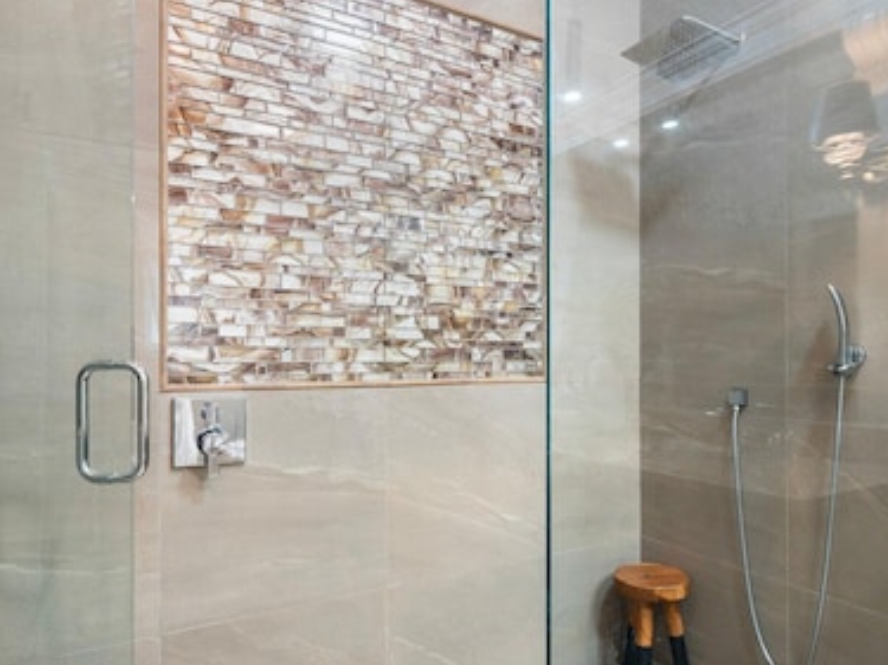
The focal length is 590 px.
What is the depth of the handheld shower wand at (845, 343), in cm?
165.7
